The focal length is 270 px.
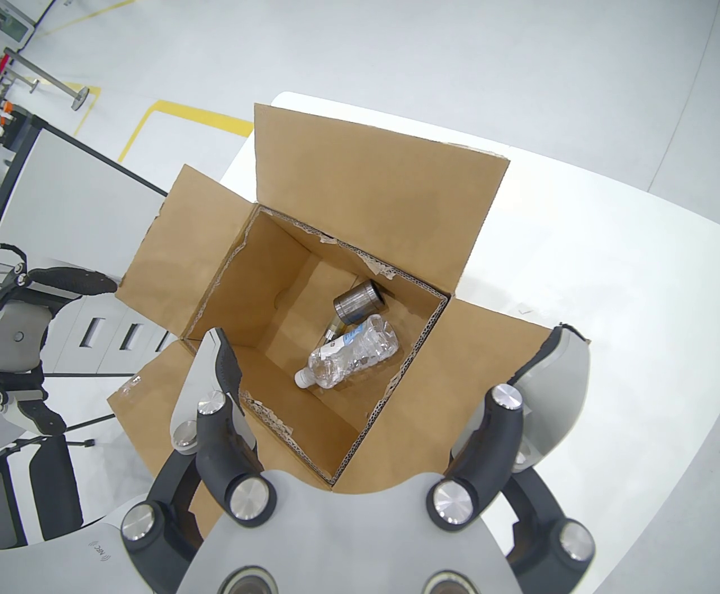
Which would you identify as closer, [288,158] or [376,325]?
[288,158]

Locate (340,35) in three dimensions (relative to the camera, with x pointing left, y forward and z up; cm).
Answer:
(8.7, 149.9, 160.8)

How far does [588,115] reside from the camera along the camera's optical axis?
956 millimetres

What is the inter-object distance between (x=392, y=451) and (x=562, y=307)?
316 mm

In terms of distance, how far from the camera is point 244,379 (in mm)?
374

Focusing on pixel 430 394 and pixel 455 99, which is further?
pixel 455 99

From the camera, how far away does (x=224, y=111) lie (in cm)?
171.3

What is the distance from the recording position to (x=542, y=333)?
7.25 inches

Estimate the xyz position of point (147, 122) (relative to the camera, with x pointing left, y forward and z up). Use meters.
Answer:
(1.639, 1.971, 1.419)

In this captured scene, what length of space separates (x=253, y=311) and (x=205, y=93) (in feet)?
7.322

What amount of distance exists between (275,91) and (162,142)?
36.92 inches

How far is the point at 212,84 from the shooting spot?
1824 mm

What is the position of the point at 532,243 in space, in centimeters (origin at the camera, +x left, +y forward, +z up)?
(-26.9, 39.7, 8.7)

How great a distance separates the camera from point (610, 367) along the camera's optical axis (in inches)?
13.28

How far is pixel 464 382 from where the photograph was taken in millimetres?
214

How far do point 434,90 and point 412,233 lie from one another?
1.374 metres

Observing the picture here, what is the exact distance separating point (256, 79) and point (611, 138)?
6.491 feet

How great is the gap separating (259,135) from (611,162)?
1.243 meters

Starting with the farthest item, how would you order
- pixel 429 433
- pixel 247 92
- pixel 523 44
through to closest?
pixel 247 92, pixel 523 44, pixel 429 433

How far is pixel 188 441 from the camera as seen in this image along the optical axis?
0.276 ft

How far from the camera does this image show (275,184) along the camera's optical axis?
0.354 m

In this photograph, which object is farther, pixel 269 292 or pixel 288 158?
pixel 269 292

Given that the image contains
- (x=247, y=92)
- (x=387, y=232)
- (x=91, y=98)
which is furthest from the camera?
(x=91, y=98)
